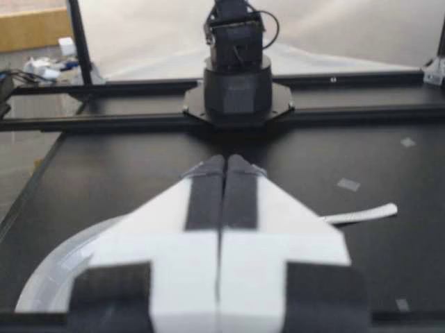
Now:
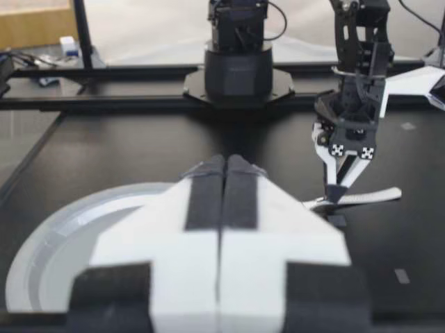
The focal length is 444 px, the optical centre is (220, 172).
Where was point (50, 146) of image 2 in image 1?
[52, 170]
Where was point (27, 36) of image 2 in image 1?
[26, 38]
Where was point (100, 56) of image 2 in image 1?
[99, 72]
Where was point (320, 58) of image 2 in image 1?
[321, 69]
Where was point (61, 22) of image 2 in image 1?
[59, 23]
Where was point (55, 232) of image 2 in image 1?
[59, 266]
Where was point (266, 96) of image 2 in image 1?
[266, 114]
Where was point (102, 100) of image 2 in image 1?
[103, 120]
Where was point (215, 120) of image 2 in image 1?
[215, 139]
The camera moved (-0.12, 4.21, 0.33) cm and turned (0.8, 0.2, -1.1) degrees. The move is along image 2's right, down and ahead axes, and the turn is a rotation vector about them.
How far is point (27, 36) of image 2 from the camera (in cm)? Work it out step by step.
In image 1: (26, 38)
Lens distortion: small
Without the rotation = (26, 38) rotated by (-0.8, -0.2, 1.1) degrees = (28, 41)
Disparity in y = 41 - 36 = 5 px, too small to triangulate
Estimated depth ≈ 379.4 cm
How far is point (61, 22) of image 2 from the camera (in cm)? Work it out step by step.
In image 1: (59, 23)
Lens distortion: small
Without the rotation = (59, 23) rotated by (-0.8, -0.2, 1.1) degrees = (61, 27)
Disparity in y = 27 - 22 = 5 px, too small to triangulate
Estimated depth ≈ 380.5 cm
